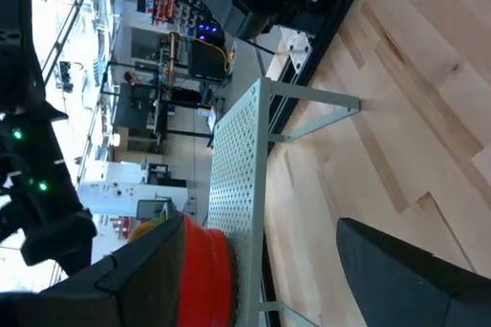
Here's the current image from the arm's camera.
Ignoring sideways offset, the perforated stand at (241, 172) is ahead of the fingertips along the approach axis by 0.250 m.
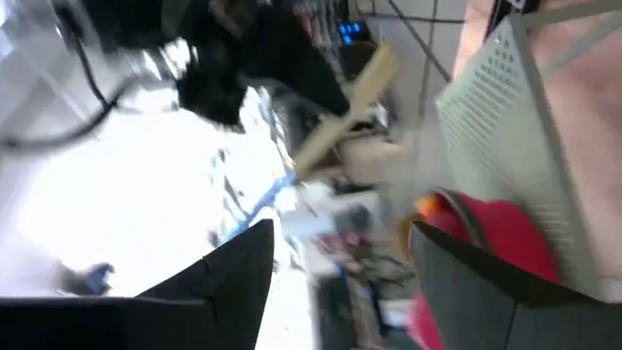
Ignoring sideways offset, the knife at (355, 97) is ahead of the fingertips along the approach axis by 0.131 m.
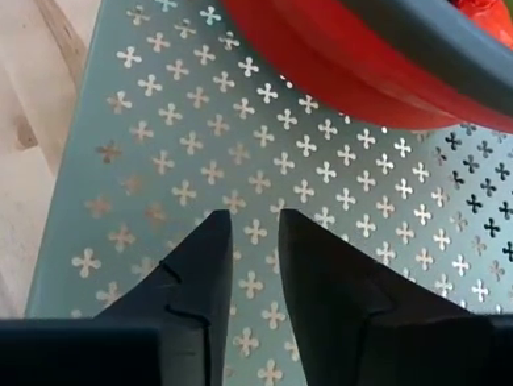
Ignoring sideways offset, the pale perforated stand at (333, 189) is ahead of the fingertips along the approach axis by 0.038 m.
